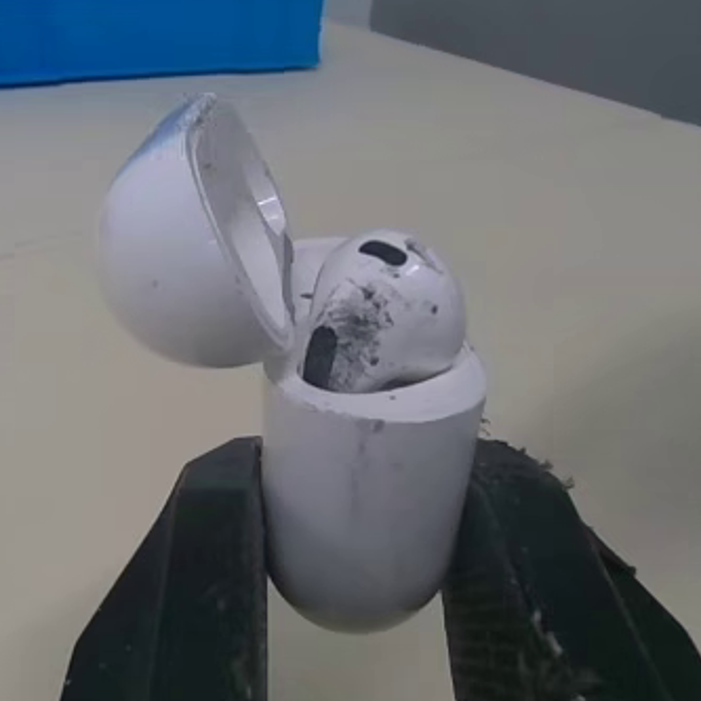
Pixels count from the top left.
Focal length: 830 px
[request] Which vertical edge of the picture, right or left, is furthest from the lid at [192, 243]?
A: right B: left
[reply] A: right
[request] Would choosing the lid at [192, 243] be an error if the request was for whichever of the lid at [192, 243] and the earbud at [390, 312] is further left in the image?
A: no B: yes
[reply] A: no
